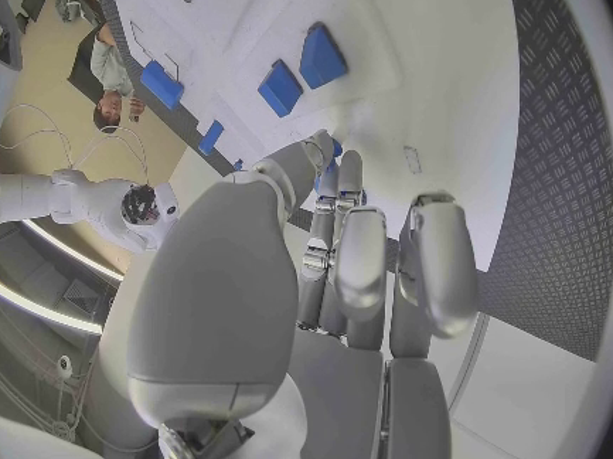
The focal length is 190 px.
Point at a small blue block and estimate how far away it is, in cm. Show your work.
Position in the image: (279, 88)
Opposite edges: (268, 73), (294, 105)
Size in the image = √((294 − 268)² + (105 − 73)²) = 41 px
Real size ≈ 2.1 cm
Depth = focal length × real size ÷ size in the image = 190 × 2.1 ÷ 41 = 9.7 cm
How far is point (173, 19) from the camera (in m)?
0.12
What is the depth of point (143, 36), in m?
0.13
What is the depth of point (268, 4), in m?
0.07
